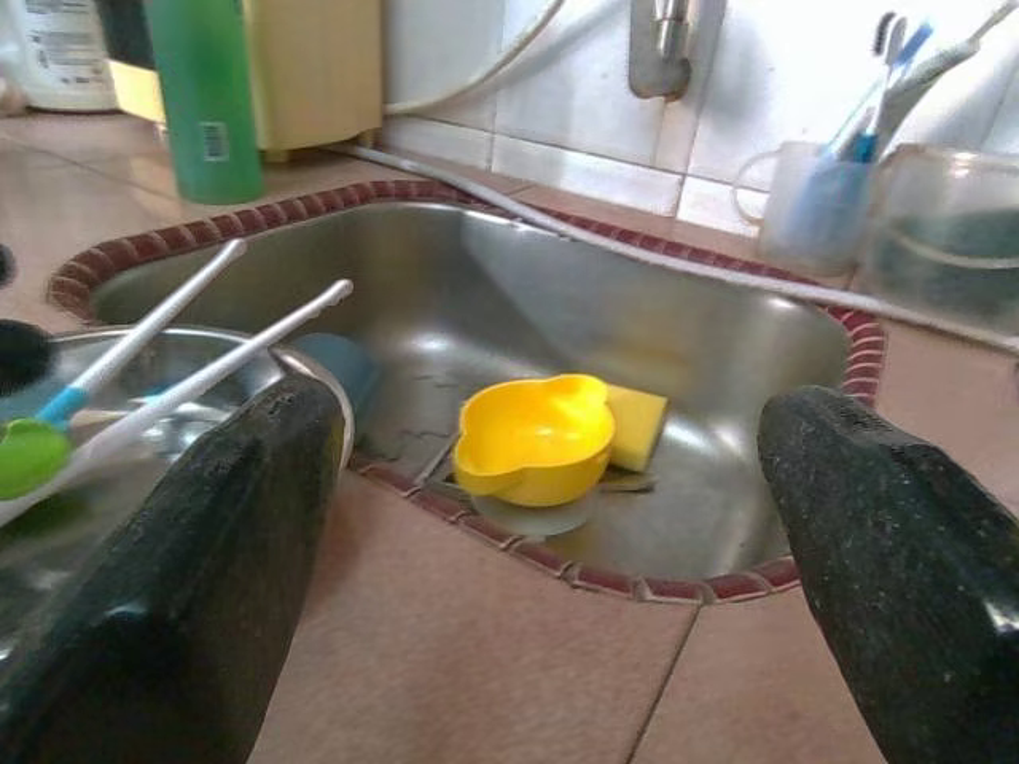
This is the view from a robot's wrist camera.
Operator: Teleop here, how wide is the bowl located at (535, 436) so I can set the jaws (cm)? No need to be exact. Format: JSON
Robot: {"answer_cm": 10}
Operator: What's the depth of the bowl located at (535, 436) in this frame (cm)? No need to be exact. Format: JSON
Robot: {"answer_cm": 47}
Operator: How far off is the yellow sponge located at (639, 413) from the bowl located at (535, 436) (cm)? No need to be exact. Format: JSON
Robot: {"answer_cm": 10}
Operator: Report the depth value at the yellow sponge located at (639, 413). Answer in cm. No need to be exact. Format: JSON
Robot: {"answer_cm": 51}
